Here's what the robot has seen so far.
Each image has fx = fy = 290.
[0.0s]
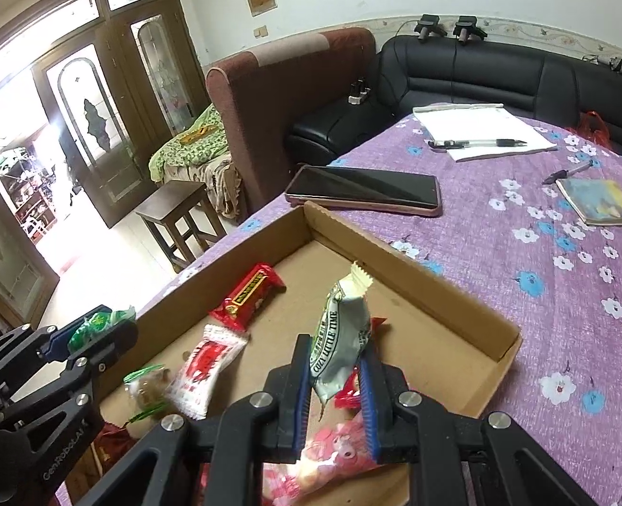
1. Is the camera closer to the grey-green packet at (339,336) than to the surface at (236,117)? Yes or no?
Yes.
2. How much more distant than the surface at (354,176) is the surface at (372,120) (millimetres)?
~898mm.
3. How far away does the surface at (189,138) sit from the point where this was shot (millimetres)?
~2027mm.
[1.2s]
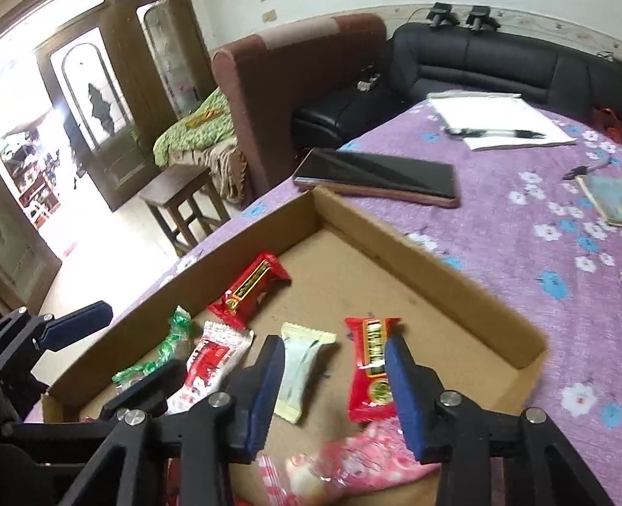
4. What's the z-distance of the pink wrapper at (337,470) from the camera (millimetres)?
~107mm.
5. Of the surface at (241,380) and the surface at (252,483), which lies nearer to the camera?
The surface at (241,380).
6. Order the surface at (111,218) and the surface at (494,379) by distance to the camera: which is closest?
The surface at (494,379).
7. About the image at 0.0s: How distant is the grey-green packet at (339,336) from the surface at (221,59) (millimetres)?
~3168mm.
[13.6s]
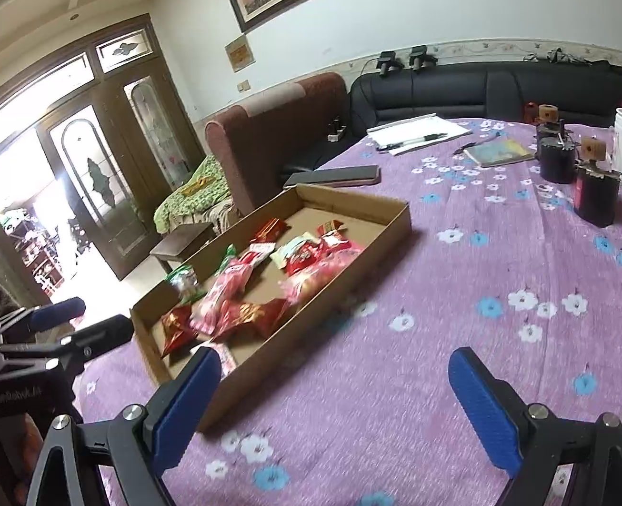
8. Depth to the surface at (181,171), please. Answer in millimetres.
~3066mm.
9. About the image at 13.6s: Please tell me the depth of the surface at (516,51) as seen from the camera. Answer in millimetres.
~956mm.
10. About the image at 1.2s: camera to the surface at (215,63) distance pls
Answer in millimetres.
~968mm.
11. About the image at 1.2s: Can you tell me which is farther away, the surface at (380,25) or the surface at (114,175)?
The surface at (114,175).
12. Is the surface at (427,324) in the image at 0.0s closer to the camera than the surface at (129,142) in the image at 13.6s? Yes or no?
Yes.
